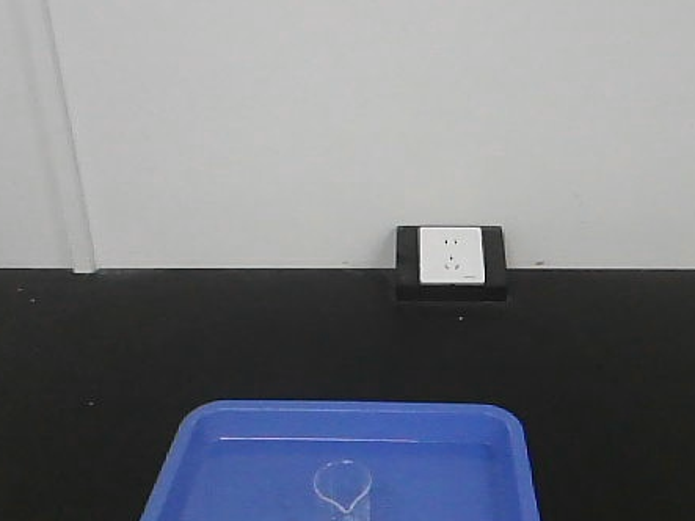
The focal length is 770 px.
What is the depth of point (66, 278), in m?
1.08
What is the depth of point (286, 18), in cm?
94.9
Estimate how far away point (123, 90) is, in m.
0.99
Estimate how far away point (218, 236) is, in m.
1.07
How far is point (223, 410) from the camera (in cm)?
77.4
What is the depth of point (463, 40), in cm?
96.1
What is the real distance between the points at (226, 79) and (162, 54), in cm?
8.6
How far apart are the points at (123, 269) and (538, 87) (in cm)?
62.9
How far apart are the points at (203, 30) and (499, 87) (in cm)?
37.8
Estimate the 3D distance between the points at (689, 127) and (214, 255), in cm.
66.9
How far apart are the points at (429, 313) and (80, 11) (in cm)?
57.4
